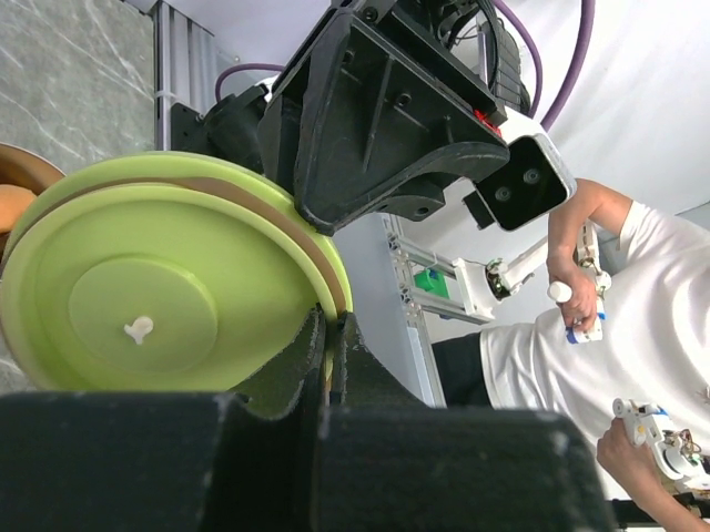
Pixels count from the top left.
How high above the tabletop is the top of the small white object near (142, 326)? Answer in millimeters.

275 mm

